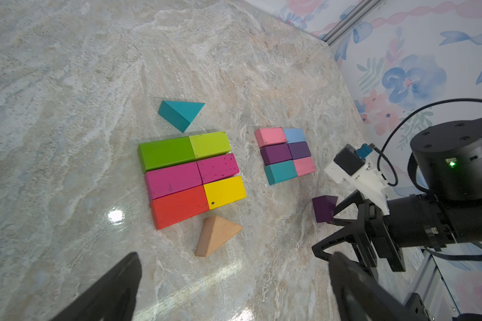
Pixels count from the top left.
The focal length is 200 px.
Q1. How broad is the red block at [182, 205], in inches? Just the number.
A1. 1.1

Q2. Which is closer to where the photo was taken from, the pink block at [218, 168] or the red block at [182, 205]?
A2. red block

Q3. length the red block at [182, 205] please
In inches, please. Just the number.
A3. 2.4

